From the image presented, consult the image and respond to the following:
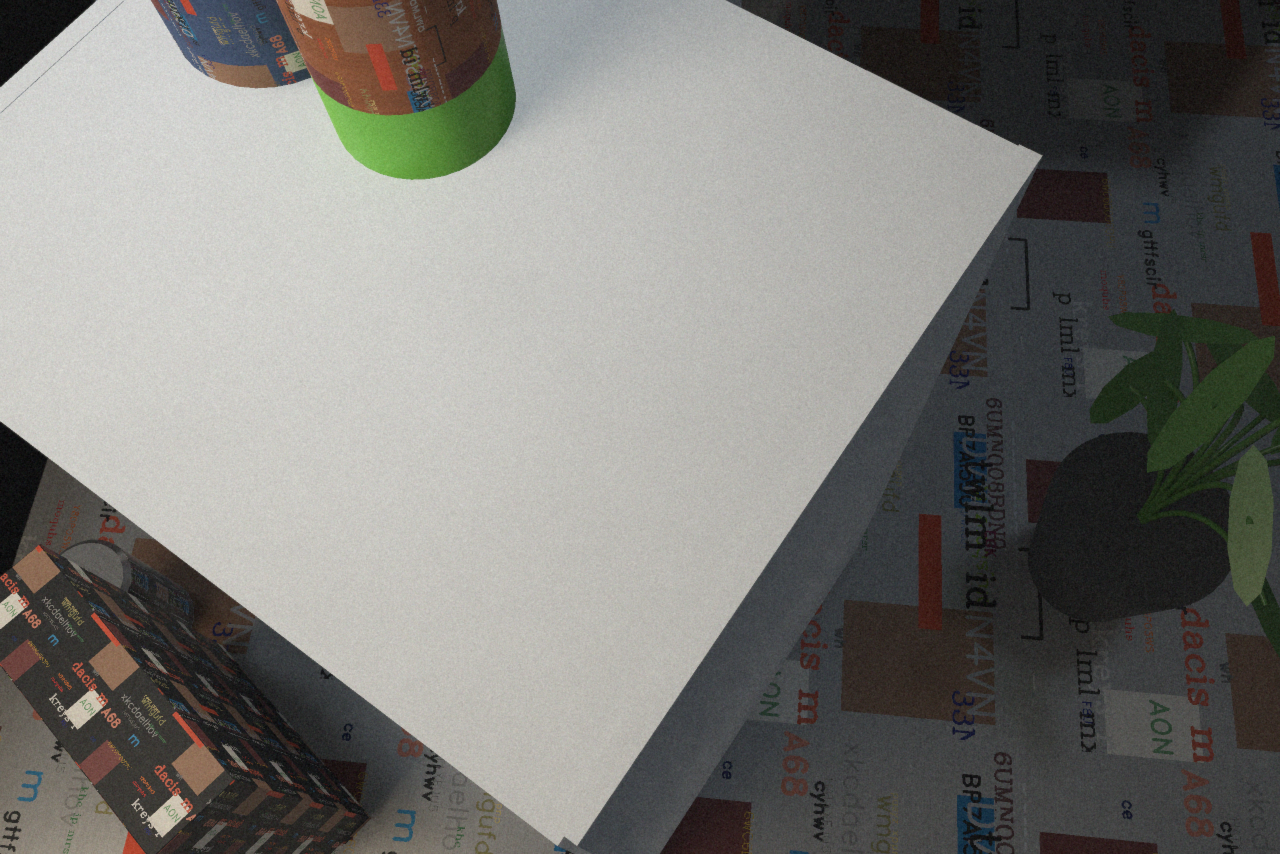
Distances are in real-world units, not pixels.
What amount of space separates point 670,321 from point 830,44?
819mm

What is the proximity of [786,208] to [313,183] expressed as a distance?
0.190 m

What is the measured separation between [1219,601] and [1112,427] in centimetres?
16.4

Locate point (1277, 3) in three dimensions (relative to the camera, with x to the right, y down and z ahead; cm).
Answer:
(64.7, -43.0, 113.6)

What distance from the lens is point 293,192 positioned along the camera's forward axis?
45.0 cm

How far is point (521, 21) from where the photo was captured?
48.0 centimetres

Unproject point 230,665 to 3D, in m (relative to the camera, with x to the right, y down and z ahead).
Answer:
(-0.320, 0.186, 0.875)

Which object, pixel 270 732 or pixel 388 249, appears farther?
pixel 270 732

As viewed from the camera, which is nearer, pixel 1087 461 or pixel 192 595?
pixel 1087 461

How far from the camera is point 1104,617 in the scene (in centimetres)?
85.7

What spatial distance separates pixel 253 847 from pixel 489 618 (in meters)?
0.421

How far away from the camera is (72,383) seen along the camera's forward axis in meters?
0.420

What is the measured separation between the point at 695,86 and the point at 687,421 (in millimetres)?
151

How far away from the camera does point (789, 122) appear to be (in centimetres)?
45.4

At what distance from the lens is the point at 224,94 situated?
18.54 inches

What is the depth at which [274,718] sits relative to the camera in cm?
85.2

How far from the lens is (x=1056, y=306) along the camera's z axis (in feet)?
3.316

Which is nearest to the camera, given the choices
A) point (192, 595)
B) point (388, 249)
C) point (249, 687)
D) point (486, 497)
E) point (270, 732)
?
point (486, 497)

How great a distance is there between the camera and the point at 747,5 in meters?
1.163

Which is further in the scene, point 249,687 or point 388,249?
point 249,687

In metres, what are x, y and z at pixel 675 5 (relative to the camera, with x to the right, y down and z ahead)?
(0.015, -0.181, 0.480)

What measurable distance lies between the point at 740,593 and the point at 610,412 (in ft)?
0.266

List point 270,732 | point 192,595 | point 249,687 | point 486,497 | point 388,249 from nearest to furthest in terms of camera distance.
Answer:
point 486,497 < point 388,249 < point 270,732 < point 249,687 < point 192,595
